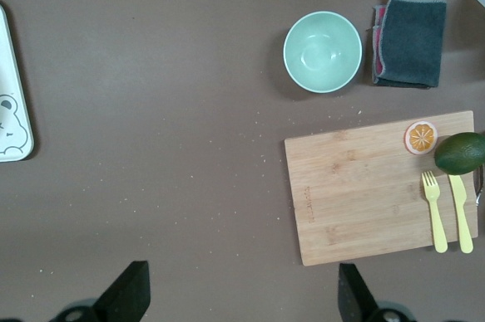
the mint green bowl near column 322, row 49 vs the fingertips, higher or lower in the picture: higher
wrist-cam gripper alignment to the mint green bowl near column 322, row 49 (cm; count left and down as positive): [-10.2, -18.7]
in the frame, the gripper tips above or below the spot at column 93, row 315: above
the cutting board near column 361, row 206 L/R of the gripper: right
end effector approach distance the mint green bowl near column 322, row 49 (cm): 38.0
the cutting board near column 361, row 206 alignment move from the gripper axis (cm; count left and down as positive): [-17.9, 7.9]
